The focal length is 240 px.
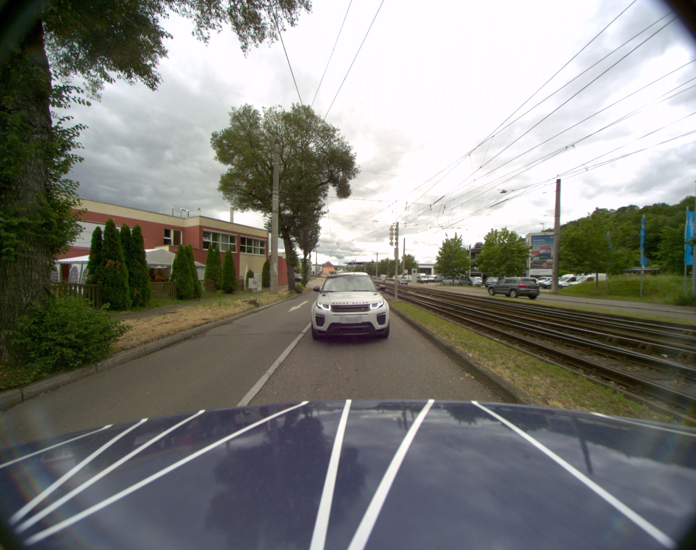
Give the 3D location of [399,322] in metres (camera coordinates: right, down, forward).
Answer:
(1.79, 1.60, 8.67)

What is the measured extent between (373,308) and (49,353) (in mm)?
5248

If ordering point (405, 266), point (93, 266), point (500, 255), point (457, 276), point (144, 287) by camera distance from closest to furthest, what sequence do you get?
1. point (93, 266)
2. point (144, 287)
3. point (500, 255)
4. point (457, 276)
5. point (405, 266)

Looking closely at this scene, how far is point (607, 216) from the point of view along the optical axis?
69.9 ft

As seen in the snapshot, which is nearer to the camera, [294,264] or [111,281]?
[111,281]

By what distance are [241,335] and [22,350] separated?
4078 millimetres

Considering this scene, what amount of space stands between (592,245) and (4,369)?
3183 cm

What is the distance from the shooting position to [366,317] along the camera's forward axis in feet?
17.2

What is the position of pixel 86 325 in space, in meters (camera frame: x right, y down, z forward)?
(-4.48, 0.81, 4.17)

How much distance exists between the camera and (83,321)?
4339mm

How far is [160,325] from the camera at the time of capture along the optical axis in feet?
24.3

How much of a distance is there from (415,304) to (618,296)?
20.6 meters

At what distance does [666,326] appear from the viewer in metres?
8.18

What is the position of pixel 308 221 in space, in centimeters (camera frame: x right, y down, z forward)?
(-349, -480, 2082)

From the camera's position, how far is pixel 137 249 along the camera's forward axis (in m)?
10.3

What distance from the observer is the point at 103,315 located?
452 centimetres

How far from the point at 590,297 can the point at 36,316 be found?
3025cm

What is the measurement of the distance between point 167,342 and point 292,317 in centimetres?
478

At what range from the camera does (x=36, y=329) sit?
12.1ft

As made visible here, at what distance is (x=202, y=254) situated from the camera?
23.4 metres

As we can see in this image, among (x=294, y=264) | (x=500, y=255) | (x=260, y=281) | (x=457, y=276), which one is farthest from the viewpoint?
(x=457, y=276)

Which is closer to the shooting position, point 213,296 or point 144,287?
point 144,287

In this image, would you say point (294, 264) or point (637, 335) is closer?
point (637, 335)
